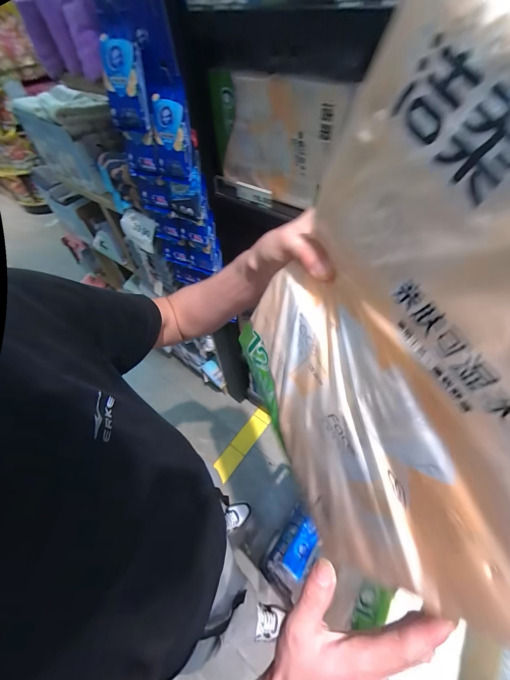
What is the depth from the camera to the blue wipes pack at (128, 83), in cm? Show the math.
Edge pixels: (119, 37), (132, 130)
Actual span parallel to the image plane: about 17.3 cm
Span in the image = sqrt((132 - 119)^2 + (130 - 37)^2) = 94 px
Focal length: about 280 px
Distance = focal length * actual span / span in the image = 280 * 17.3 / 94 = 51.5 cm
